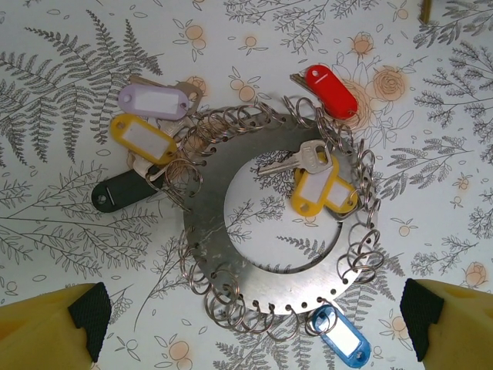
- so is the blue tag at <344, 339> left of the tool tip or what
- no
- How far sideways, vertically and forward or back is the yellow tag at <139, 136> from the tool tip?
- left 8 centimetres, up 1 centimetre, forward 13 centimetres
- How far must the jaws travel forward to reach the level of the blue tag at <344, 339>?
- 7 centimetres
- In the image, to point at the blue tag at <344, 339>, up or down for the end effector?
- down
- Give the fingertip-relative position of the red tag at <340, 102>, gripper frame.
- right 7 centimetres, up 3 centimetres, forward 16 centimetres
- Gripper needs to go left or right to reach the silver key at <305, 159>?
- right
